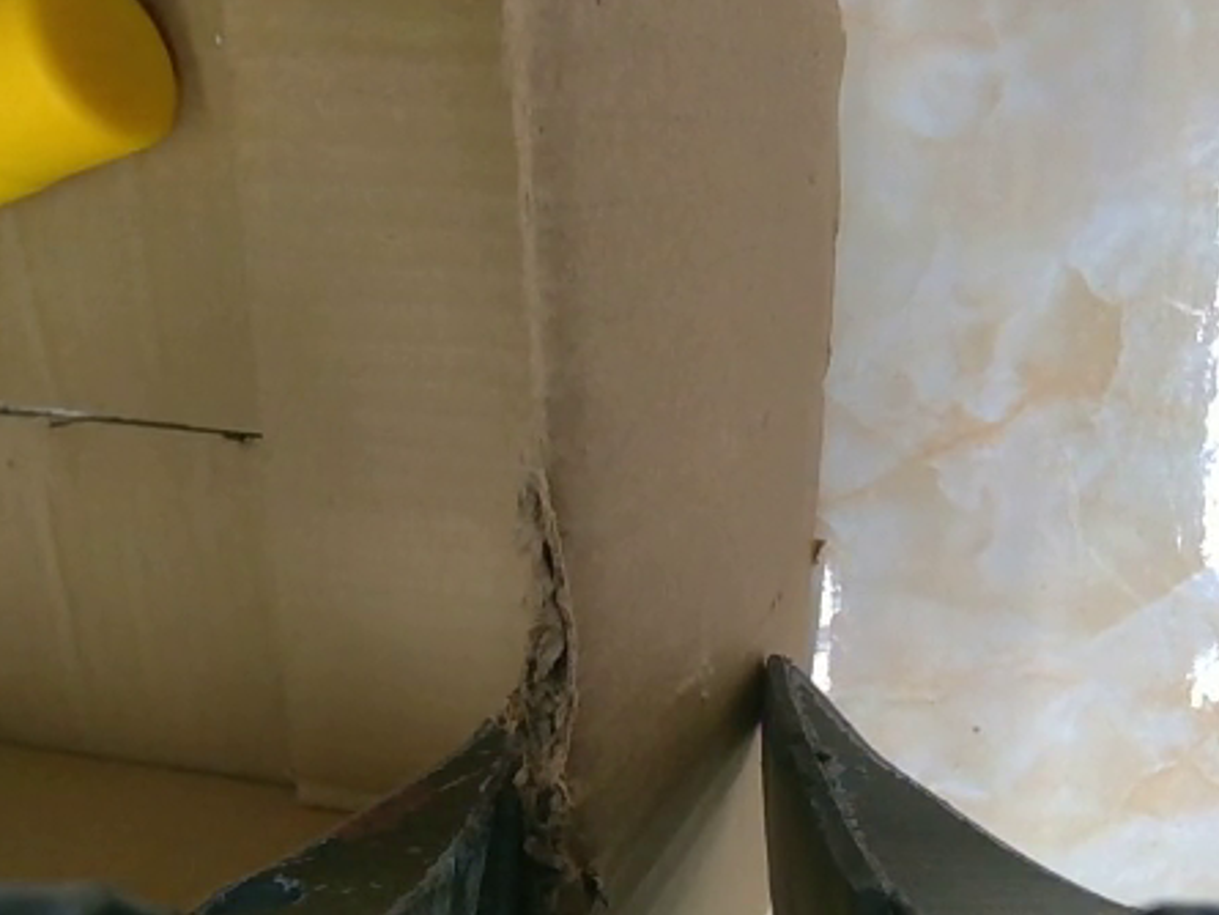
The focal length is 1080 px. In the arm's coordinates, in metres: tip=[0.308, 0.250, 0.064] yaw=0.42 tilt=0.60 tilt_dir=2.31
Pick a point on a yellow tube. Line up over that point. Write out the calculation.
Yellow tube: at (26, 78)
Spot straight below the gripper: (671, 686)
Gap right in the picture: about -0.101 m
Gap up in the picture: about 0.081 m
Picture right, in the arm's axes = (cos(yaw), sin(yaw)) = (cos(0.42), sin(0.42)) = (0.913, 0.408)
Picture up, in the arm's axes = (-sin(yaw), cos(yaw)) = (-0.408, 0.913)
Move = gap right * picture right + gap up * picture up = -0.101 * (0.913, 0.408) + 0.081 * (-0.408, 0.913) = (-0.125, 0.033) m
Goal = tip + move = (0.308, 0.250) + (-0.125, 0.033) = (0.183, 0.283) m
Length of the move = sqrt((-0.125)^2 + 0.033^2) = 0.129 m
Already lined up (within 0.02 m)? 0.129 >= 0.02, so no
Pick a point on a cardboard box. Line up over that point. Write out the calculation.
Cardboard box: at (390, 395)
Spot straight below the gripper: (671, 686)
Gap right in the picture: about -0.063 m
Gap up in the picture: about 0.030 m
Picture right, in the arm's axes = (cos(yaw), sin(yaw)) = (cos(0.42), sin(0.42)) = (0.913, 0.408)
Picture up, in the arm's axes = (-sin(yaw), cos(yaw)) = (-0.408, 0.913)
Move = gap right * picture right + gap up * picture up = -0.063 * (0.913, 0.408) + 0.030 * (-0.408, 0.913) = (-0.070, 0.002) m
Goal = tip + move = (0.308, 0.250) + (-0.070, 0.002) = (0.238, 0.252) m
Length of the move = sqrt((-0.070)^2 + 0.002^2) = 0.070 m
Already lined up (within 0.02 m)? 0.070 >= 0.02, so no
